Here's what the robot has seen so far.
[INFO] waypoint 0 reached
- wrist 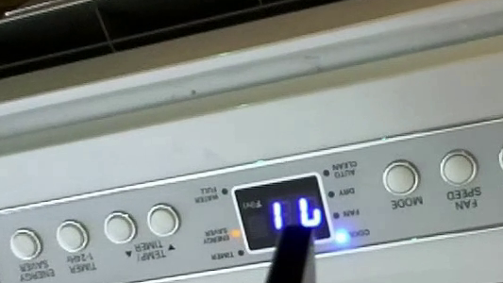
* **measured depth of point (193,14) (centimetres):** 38
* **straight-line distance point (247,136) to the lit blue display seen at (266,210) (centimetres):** 4
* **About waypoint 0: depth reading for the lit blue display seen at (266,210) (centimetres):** 32
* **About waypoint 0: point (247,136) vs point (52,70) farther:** point (52,70)
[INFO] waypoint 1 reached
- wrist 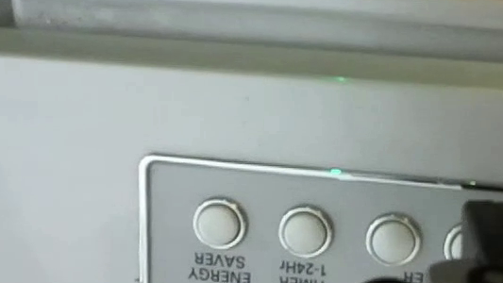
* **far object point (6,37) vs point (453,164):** point (6,37)
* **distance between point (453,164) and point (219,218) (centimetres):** 7
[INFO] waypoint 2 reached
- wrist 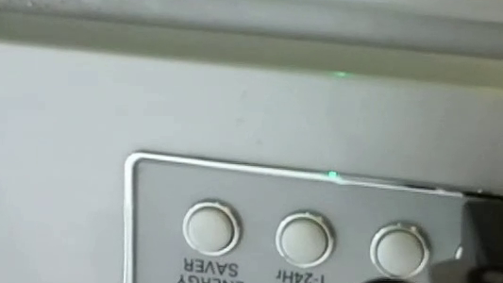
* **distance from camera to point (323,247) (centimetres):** 18
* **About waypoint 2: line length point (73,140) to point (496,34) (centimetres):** 12
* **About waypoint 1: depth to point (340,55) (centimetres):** 20
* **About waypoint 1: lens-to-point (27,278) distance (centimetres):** 23
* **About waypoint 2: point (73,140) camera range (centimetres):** 20
